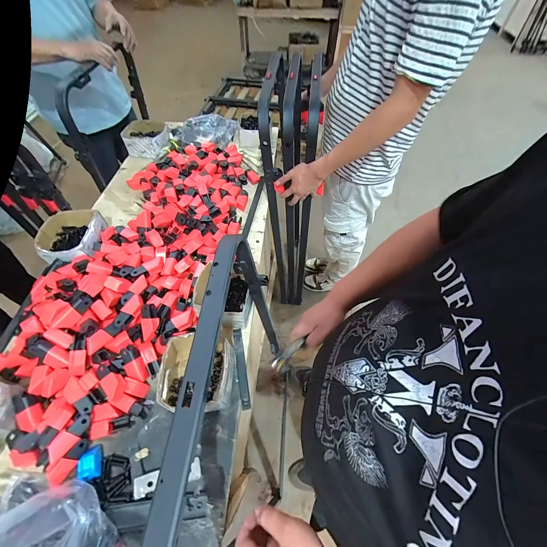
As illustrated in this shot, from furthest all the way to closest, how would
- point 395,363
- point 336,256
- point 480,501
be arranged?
point 336,256 > point 395,363 > point 480,501

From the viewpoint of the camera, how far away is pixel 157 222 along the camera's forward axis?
0.835 meters

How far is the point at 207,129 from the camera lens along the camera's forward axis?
140.6 cm

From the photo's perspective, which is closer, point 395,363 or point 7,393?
point 395,363

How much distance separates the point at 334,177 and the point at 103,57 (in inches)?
39.49

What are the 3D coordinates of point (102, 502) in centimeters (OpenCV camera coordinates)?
(-30.9, 41.6, 48.0)

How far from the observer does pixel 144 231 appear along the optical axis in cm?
81.1

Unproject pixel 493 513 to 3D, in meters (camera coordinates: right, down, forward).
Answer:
(0.125, 0.136, 0.150)

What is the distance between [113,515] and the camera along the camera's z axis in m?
0.471

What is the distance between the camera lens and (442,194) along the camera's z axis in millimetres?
2225

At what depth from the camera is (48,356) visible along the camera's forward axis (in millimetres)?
579

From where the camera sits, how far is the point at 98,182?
3.448ft

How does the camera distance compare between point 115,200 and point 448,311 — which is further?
point 115,200

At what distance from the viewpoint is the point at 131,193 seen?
1.046 m

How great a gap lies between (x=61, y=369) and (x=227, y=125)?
127.2 cm

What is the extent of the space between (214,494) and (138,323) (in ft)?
1.308

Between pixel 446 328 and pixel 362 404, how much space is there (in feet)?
0.350

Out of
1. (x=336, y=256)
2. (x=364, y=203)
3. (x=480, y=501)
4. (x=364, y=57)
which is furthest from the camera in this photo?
(x=336, y=256)

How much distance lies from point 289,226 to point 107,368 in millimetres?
835

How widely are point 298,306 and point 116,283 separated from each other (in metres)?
1.116

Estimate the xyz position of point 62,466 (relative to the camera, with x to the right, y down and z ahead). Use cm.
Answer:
(-39.0, 35.7, 48.9)

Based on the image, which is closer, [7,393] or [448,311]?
[448,311]

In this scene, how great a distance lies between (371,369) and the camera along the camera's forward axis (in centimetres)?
27.6
